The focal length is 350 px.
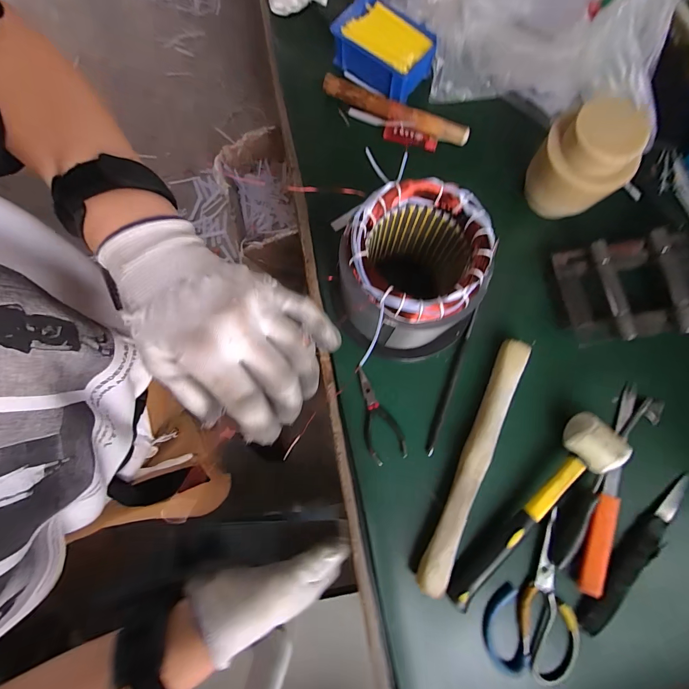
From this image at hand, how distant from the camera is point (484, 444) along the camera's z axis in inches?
17.27

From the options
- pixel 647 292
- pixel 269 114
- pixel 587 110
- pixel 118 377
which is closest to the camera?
pixel 118 377

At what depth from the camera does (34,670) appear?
0.251 m

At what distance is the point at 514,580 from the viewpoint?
1.409ft

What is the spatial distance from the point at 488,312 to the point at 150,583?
49.2 centimetres

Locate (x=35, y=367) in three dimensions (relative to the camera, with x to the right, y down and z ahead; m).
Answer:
(-0.151, 0.011, 0.169)

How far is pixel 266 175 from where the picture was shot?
1236mm

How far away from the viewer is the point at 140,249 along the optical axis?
0.196 metres

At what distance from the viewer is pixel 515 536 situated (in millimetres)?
414

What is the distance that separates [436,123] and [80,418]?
0.587 m

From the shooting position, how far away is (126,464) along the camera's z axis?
0.352 metres

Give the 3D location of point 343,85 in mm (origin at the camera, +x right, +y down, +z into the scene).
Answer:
(-1, -408, 545)

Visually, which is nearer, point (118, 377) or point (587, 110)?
point (118, 377)

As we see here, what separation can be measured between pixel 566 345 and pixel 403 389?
0.755 ft

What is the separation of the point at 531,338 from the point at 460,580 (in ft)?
1.067

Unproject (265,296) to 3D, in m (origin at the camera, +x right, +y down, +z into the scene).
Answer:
(-0.047, -0.029, 0.207)

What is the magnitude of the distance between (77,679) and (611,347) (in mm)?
619

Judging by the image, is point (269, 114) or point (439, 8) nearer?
point (439, 8)

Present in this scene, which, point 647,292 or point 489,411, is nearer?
point 489,411

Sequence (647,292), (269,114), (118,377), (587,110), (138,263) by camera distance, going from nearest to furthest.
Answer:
(138,263) → (118,377) → (587,110) → (647,292) → (269,114)

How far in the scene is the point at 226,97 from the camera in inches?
59.67

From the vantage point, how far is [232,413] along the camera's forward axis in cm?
19.1

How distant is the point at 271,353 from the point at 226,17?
2126 mm
